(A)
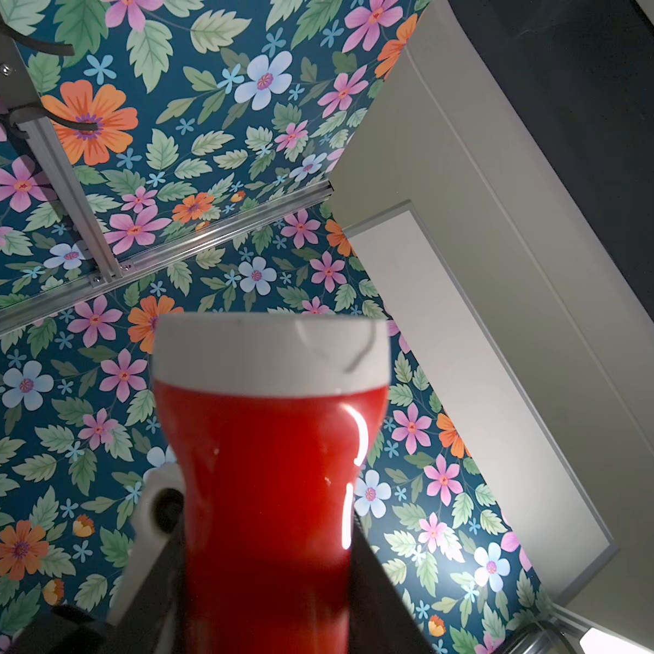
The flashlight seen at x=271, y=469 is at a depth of 0.066 metres.
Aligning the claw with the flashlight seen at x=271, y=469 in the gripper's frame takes 0.000 metres left and 0.037 metres up.
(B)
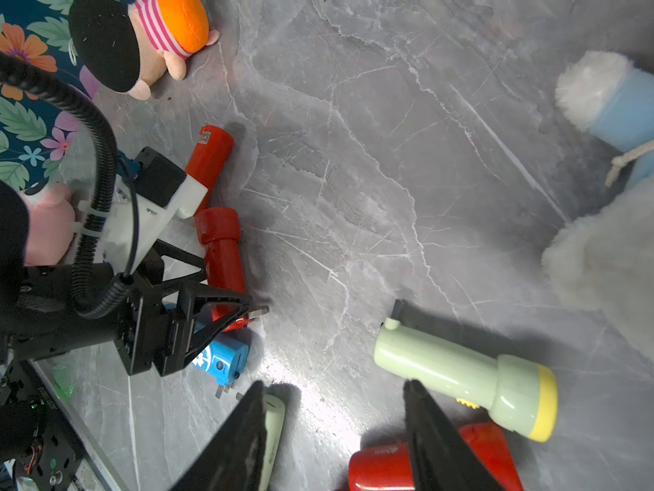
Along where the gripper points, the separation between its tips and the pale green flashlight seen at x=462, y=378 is 0.075 metres.
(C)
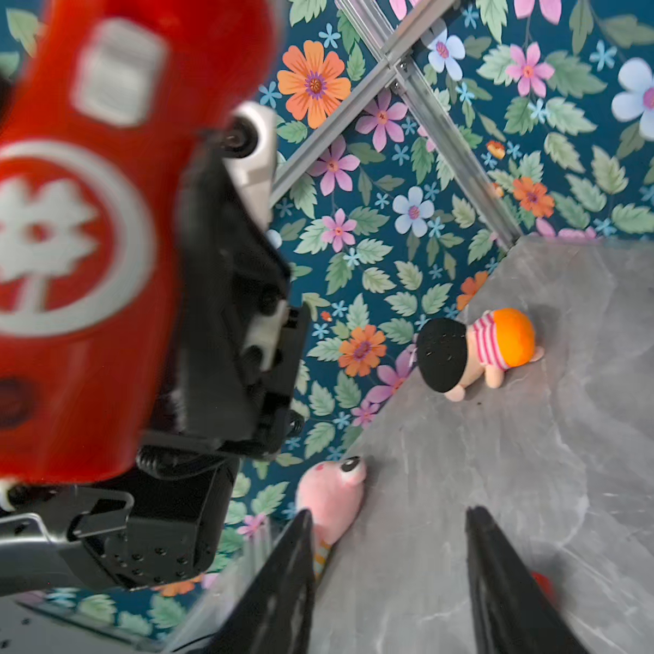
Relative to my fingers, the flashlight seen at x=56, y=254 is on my left.
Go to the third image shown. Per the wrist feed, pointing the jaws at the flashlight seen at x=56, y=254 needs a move up.
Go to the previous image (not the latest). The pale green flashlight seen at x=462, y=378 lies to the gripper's right.
